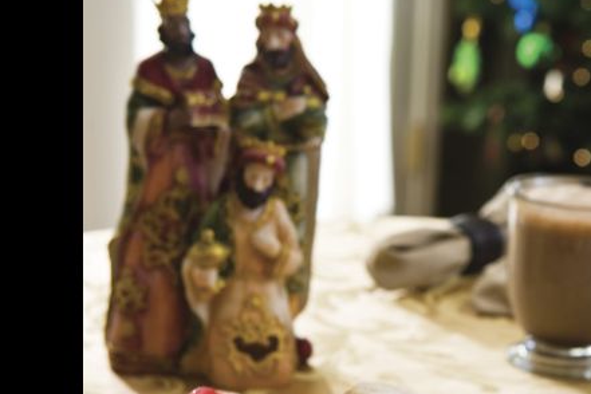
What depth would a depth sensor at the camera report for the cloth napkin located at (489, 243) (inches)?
about 47.0 in
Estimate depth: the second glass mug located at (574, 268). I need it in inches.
about 40.1 in
